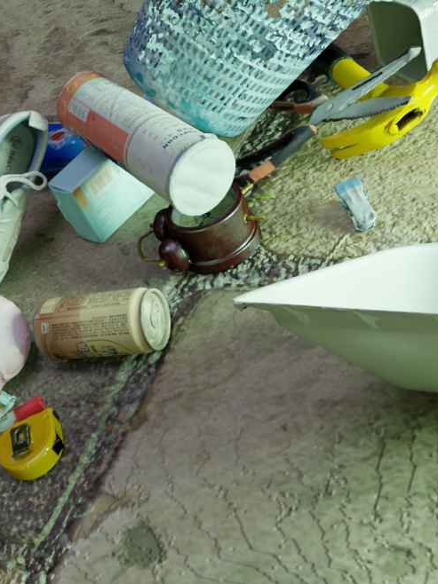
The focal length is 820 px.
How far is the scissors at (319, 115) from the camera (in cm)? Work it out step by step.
Edges: (236, 161), (417, 55)
Real span across the view ≈ 20.4 cm
Apparent span = √((417 − 236)² + (161 − 55)²) = 210 px
Distance = focal length × real span ÷ apparent span = 820 × 20.4 ÷ 210 = 79.7 cm
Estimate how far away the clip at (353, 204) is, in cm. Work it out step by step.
Edges: (344, 180), (369, 230)
Real span across the view ≈ 4.9 cm
Apparent span = √((369 − 344)² + (230 − 180)²) = 56 px
Distance = focal length × real span ÷ apparent span = 820 × 4.9 ÷ 56 = 71.8 cm
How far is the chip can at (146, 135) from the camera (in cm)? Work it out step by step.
Edges: (69, 80), (225, 196)
Real span across the view ≈ 18.7 cm
Apparent span = √((225 − 69)² + (196 − 80)²) = 194 px
Distance = focal length × real span ÷ apparent span = 820 × 18.7 ÷ 194 = 79.0 cm
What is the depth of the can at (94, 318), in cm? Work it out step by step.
Edges: (33, 334), (171, 318)
Real span across the view ≈ 12.5 cm
Apparent span = √((171 − 33)² + (334 − 318)²) = 139 px
Distance = focal length × real span ÷ apparent span = 820 × 12.5 ÷ 139 = 73.7 cm
